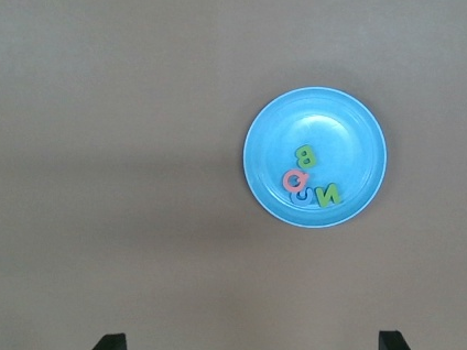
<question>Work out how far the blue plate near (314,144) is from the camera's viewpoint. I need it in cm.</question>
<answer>60.5 cm</answer>
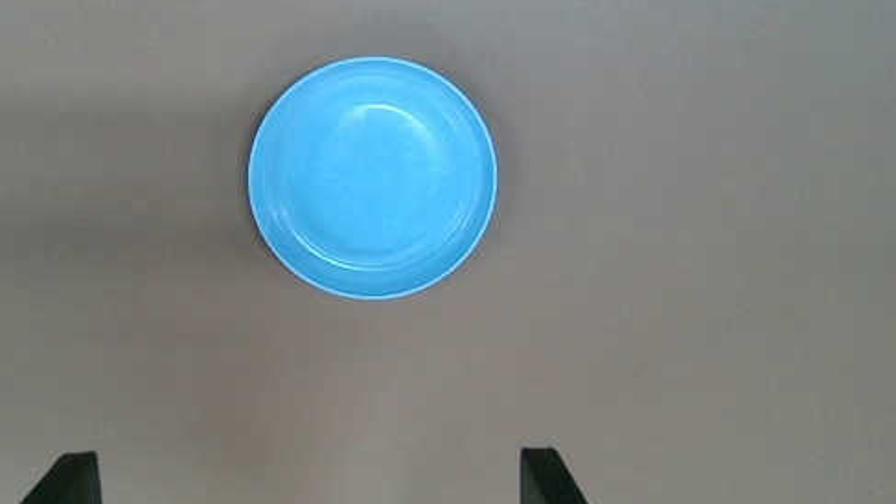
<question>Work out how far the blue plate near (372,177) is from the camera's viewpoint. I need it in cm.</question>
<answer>58.5 cm</answer>
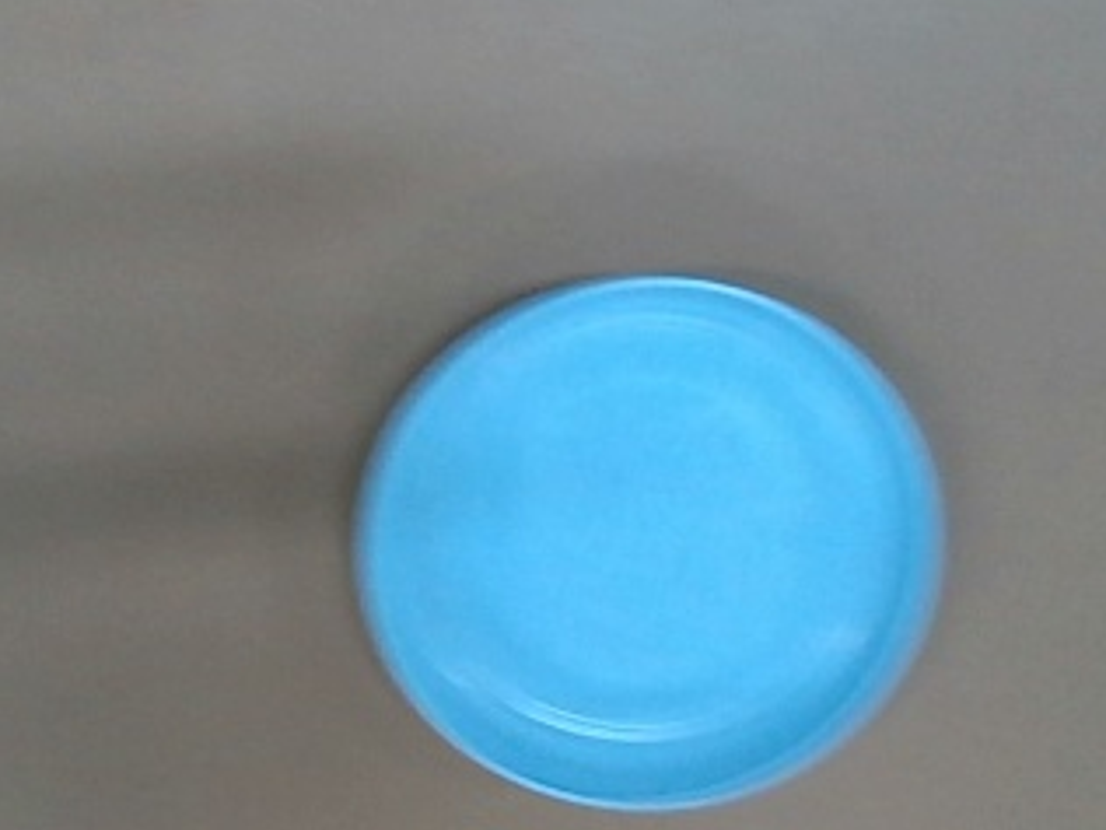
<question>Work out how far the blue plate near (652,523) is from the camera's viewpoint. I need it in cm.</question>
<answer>48.7 cm</answer>
